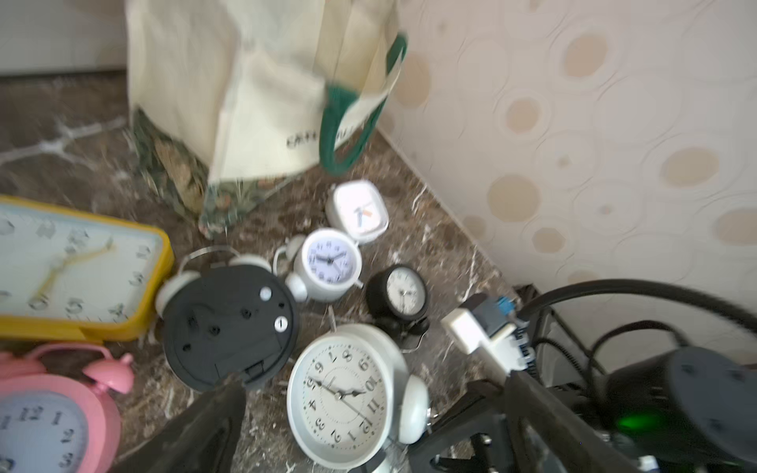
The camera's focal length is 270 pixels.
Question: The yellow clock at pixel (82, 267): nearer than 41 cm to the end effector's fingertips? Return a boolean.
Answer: true

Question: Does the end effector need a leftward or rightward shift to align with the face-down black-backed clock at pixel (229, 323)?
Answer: left

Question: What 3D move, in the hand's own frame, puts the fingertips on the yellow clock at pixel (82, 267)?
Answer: left: 10.6 in, down: 1.8 in, forward: 5.6 in

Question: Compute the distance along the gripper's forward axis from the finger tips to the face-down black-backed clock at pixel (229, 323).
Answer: 5.2 in

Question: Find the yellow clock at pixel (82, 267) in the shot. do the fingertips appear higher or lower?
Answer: lower

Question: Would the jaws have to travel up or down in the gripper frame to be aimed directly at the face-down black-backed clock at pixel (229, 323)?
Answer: down

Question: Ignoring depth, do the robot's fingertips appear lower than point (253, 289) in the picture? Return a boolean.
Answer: true

